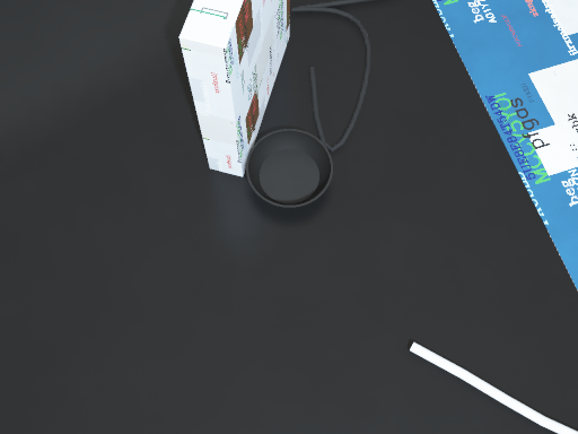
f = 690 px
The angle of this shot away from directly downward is 22°.
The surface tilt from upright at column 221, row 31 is 90°.
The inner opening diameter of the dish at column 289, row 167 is 5.9 cm.
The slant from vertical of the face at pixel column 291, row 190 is 90°.
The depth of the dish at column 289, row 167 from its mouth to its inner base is 1.4 cm.
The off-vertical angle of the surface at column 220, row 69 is 0°.
